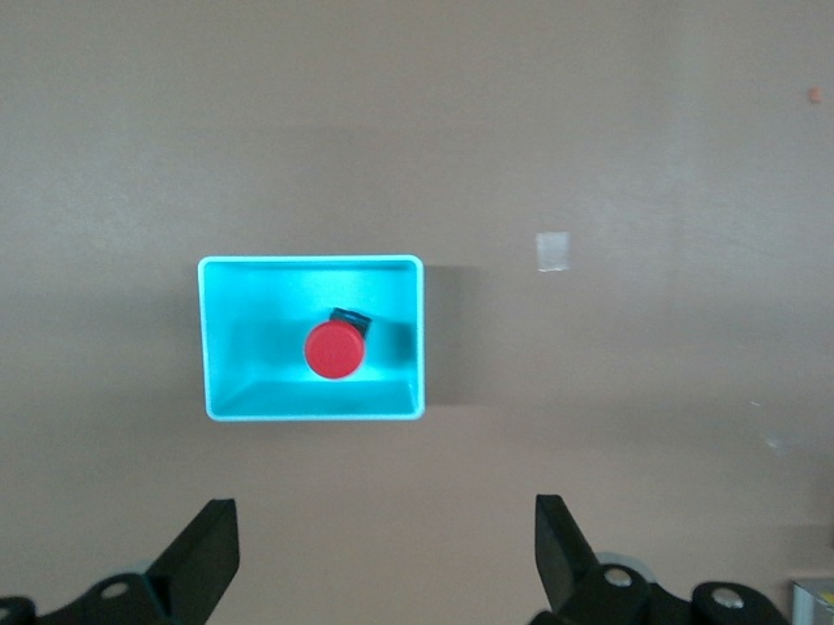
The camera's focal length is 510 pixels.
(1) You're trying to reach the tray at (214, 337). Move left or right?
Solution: Easy: left.
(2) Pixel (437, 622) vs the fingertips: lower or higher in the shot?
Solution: Pixel (437, 622) is lower in the shot.
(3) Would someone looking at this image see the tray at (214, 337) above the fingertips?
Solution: Yes.
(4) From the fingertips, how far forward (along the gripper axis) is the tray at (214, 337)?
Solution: 17.6 cm ahead.
